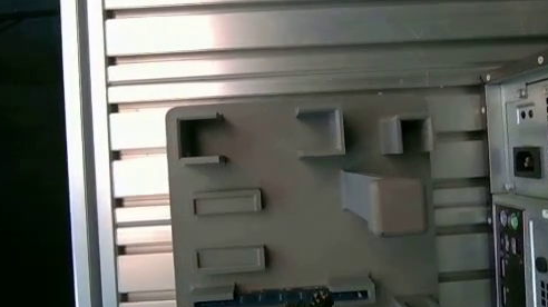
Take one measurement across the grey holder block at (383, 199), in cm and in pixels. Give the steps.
True size ~ 3.0 cm
Opposite edges: (383, 177), (383, 236)
Size in the image = 236 - 177 = 59 px
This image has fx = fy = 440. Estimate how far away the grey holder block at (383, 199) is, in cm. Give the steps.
Distance = focal length * true size / size in the image = 440 * 3.0 / 59 = 22.4 cm
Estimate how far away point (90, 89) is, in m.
0.372
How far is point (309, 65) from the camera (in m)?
0.374
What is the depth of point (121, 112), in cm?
37.3
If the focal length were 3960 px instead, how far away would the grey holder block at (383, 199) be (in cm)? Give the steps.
Distance = focal length * true size / size in the image = 3960 * 3.0 / 59 = 201.4 cm
